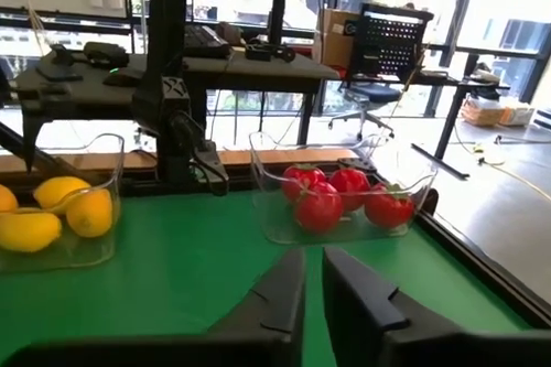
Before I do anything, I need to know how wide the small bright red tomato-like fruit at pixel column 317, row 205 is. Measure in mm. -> Roughly 67 mm
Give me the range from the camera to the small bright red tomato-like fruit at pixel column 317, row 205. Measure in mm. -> Roughly 486 mm
